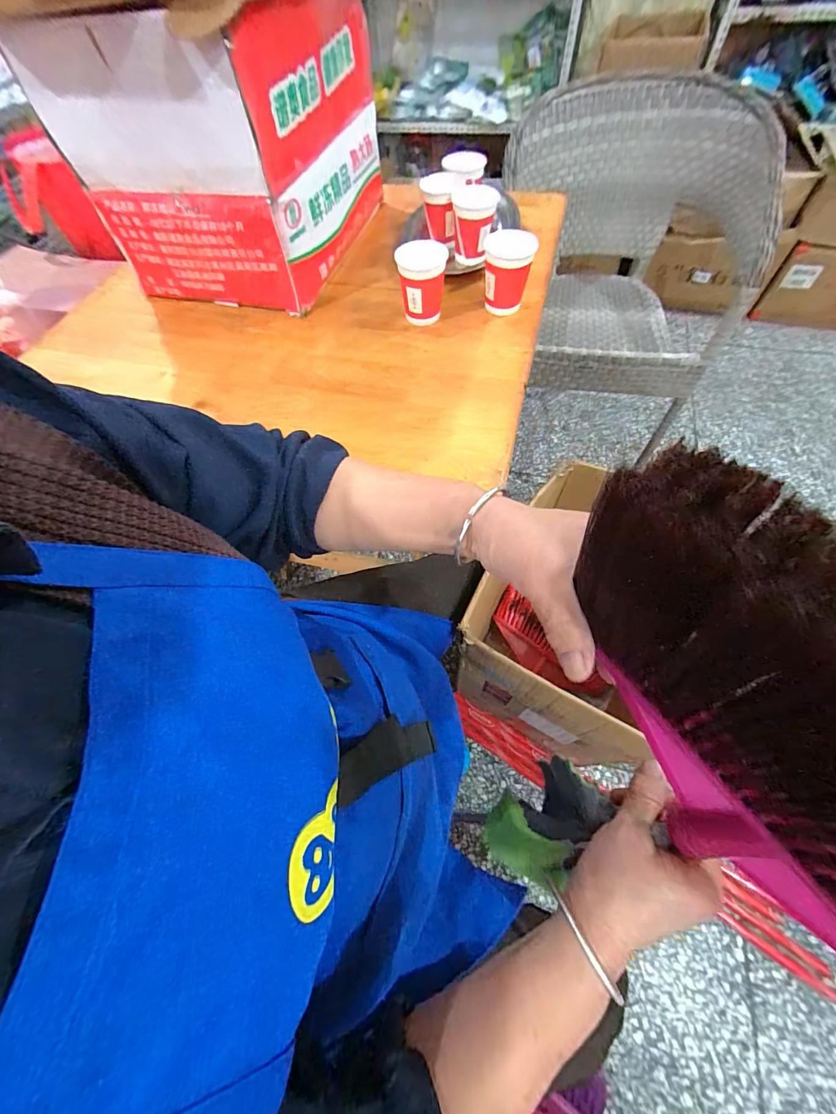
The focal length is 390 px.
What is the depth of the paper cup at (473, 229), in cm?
62.5
